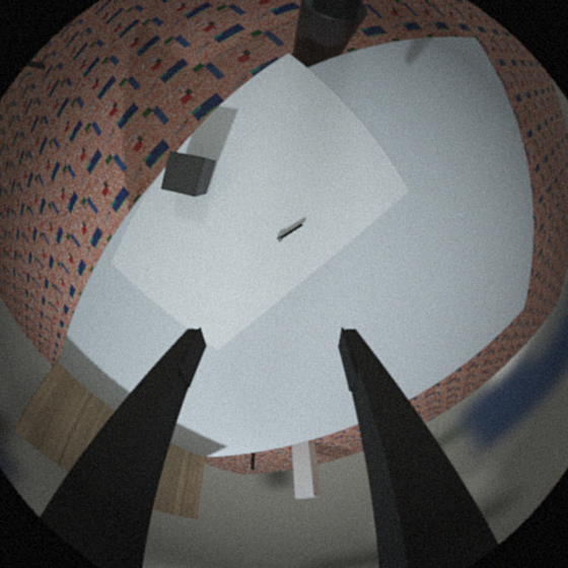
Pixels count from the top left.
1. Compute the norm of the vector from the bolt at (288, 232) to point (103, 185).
Around 136 centimetres
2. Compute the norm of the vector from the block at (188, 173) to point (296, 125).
Around 14 centimetres
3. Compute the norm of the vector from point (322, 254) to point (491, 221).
Around 36 centimetres
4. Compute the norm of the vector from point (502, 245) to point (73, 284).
Around 242 centimetres
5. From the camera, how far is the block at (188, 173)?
Around 18 centimetres
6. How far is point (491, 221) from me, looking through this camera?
Around 25 centimetres
